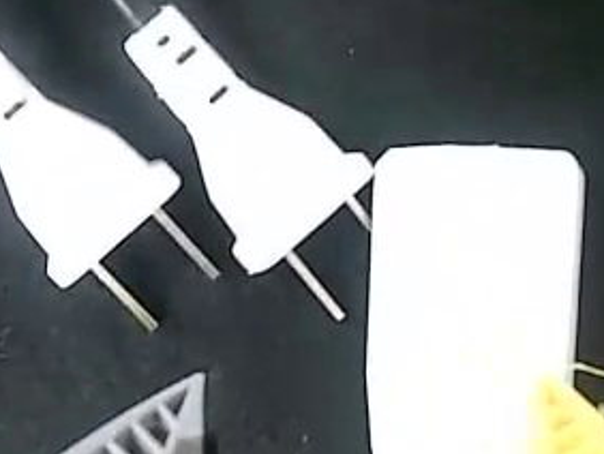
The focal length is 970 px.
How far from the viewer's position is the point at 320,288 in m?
0.145

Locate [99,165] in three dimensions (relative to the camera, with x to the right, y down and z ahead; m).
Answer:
(-0.028, -0.009, 0.135)

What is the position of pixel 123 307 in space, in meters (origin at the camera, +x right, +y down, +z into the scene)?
(-0.027, 0.012, 0.147)

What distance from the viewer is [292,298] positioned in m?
0.146

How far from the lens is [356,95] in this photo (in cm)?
14.5

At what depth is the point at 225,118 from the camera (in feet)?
0.439

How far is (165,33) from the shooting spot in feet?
0.443

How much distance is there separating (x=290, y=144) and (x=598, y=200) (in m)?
0.047

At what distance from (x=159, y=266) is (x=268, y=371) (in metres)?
0.023

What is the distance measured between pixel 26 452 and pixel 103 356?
0.019 meters

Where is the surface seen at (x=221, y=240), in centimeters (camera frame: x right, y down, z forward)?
(-1.2, 0.2, 14.6)

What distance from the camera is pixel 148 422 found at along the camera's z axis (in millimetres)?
115

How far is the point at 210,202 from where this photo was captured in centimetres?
14.7

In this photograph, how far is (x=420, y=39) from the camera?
145mm

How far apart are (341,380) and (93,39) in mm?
63

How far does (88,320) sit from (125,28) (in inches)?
1.74

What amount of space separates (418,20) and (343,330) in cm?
4.7

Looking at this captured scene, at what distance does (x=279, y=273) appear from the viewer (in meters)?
0.146
